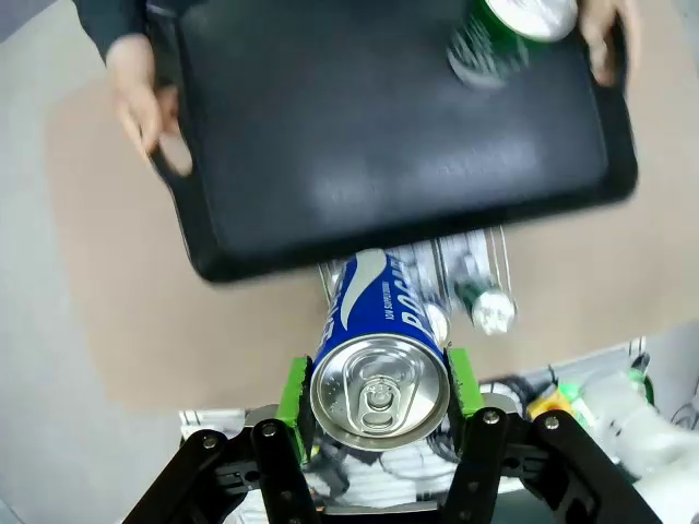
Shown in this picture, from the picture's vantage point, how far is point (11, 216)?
35.86 inches

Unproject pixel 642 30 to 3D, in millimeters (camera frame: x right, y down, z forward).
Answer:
(485, -392, 433)

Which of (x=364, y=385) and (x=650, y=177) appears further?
(x=650, y=177)

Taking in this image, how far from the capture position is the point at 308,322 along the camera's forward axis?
1.887ft

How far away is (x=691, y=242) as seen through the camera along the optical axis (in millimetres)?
501

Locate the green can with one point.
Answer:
[505, 33]

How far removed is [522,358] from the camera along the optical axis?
1.847 ft

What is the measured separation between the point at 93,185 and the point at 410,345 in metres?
0.641

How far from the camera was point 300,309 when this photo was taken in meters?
0.572

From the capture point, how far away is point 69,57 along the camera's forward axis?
0.630 m

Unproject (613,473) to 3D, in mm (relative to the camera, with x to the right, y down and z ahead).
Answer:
(64, 50, 72)

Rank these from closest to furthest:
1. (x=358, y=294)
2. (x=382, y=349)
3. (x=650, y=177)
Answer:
(x=382, y=349) < (x=358, y=294) < (x=650, y=177)

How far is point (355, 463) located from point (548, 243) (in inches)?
23.49

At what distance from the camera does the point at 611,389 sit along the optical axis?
2.123ft

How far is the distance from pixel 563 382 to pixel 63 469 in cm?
187.4

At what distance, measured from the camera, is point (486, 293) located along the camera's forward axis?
0.405 m

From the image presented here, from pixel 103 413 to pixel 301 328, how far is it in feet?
3.423

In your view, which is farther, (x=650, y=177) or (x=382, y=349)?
(x=650, y=177)
